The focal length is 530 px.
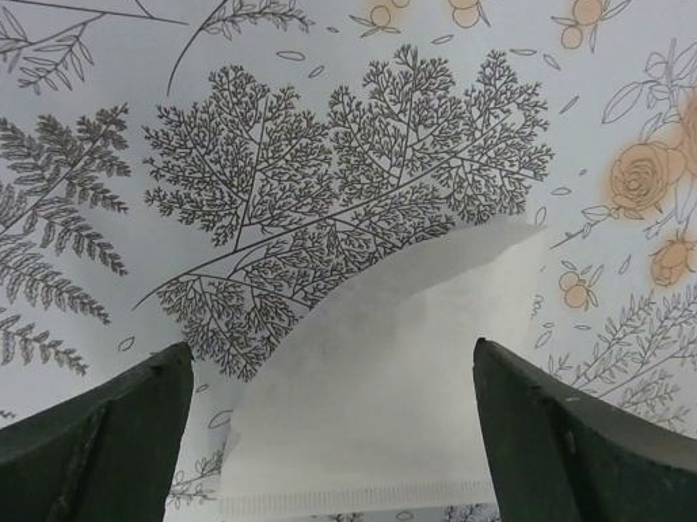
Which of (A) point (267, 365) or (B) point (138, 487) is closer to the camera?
(B) point (138, 487)

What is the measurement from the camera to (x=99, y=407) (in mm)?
95

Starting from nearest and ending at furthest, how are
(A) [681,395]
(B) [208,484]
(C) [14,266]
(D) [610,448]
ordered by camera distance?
(D) [610,448]
(C) [14,266]
(B) [208,484]
(A) [681,395]

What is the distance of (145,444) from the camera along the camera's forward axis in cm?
11.0

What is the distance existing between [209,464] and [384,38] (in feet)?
0.539

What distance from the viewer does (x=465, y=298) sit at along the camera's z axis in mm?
205

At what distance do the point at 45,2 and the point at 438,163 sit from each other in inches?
5.29

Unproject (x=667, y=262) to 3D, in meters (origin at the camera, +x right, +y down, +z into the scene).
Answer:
(0.133, 0.001, 0.222)

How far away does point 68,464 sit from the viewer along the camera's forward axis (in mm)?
79

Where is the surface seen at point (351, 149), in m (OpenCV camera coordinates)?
(0.001, -0.038, 0.186)

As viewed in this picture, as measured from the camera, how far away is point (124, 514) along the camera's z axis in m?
0.099

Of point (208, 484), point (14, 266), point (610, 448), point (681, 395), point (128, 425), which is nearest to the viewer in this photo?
point (610, 448)

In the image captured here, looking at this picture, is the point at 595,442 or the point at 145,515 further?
the point at 145,515

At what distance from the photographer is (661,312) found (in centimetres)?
22.5

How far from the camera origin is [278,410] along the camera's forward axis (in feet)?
0.643

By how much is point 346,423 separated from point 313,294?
0.174 ft

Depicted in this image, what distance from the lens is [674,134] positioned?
0.697 ft

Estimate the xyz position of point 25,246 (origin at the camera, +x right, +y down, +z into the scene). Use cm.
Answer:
(-10.4, -0.5, 16.8)

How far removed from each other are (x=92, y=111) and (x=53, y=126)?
0.013 m

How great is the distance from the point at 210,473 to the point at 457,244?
0.126 meters

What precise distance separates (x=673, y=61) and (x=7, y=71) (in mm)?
232

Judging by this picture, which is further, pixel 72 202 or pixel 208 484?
pixel 208 484

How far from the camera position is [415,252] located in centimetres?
19.7
